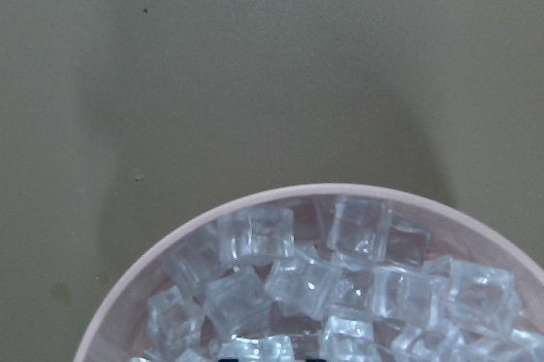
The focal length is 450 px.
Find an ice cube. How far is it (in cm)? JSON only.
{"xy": [255, 236], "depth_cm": 17.5}
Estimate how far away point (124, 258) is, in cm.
26.3
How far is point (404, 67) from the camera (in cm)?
24.8
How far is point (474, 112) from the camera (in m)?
0.247
